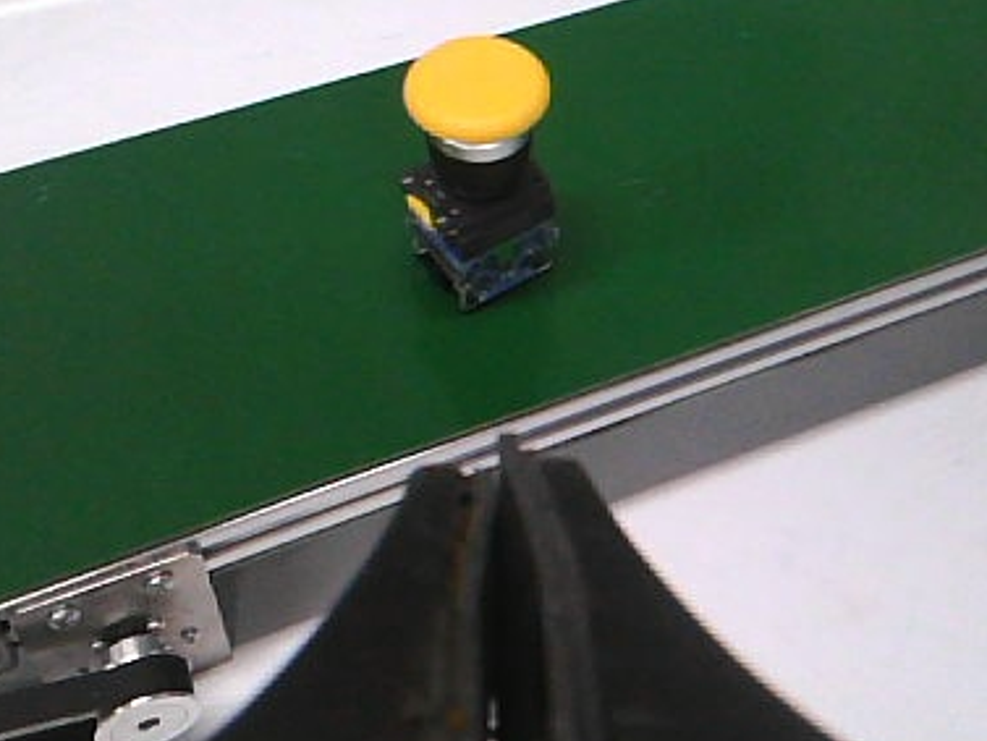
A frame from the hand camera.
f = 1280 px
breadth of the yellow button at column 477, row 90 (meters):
0.04
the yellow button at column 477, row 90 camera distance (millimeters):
320
